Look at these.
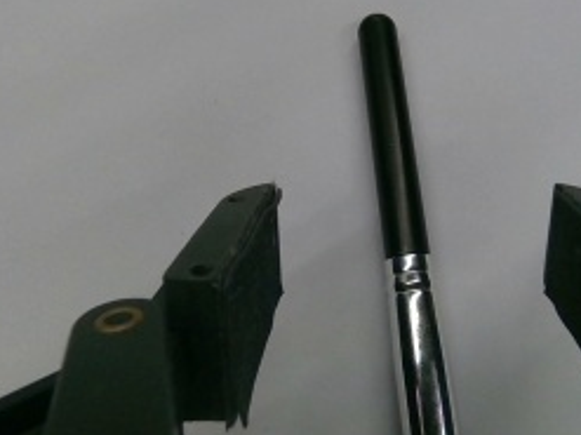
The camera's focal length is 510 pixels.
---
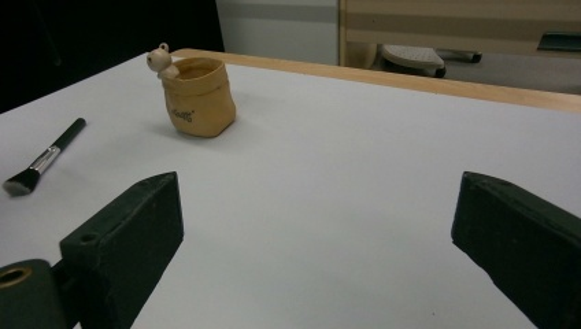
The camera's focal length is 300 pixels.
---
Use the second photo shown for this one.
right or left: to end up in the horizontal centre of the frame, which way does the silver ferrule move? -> right
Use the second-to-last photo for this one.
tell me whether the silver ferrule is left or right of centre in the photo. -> right
